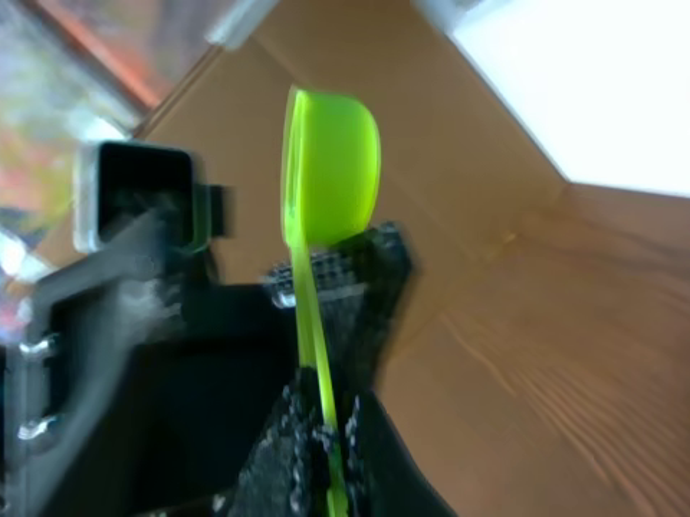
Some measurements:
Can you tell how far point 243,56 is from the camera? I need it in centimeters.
Looks like 72cm.

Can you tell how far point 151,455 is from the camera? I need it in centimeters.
Looks like 12cm.

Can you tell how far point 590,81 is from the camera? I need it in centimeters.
Looks like 62cm.

